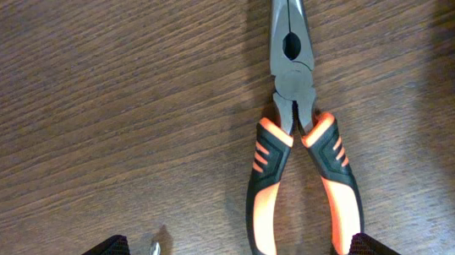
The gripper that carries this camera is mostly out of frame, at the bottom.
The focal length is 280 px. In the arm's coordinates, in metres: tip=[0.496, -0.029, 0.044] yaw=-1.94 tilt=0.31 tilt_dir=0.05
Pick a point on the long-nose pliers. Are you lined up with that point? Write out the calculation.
Long-nose pliers: pixel (292, 56)
Where the gripper would land: (247, 212)
Error right in the image ≈ 0.018 m
Error up in the image ≈ 0.070 m
Image right, in the arm's axes = (cos(yaw), sin(yaw)) = (cos(-1.94), sin(-1.94)) = (-0.361, -0.933)
Image up, in the arm's axes = (-sin(yaw), cos(yaw)) = (0.933, -0.361)
Move = error right · image right + error up · image up = 0.018 · (-0.361, -0.933) + 0.070 · (0.933, -0.361) = (0.059, -0.042) m
Target = tip + move = (0.496, -0.029) + (0.059, -0.042) = (0.555, -0.071) m
Distance to move = √(0.059² + (-0.042)²) = 0.072 m
Lined up (within 0.02 m)? 0.072 ≥ 0.02, so no
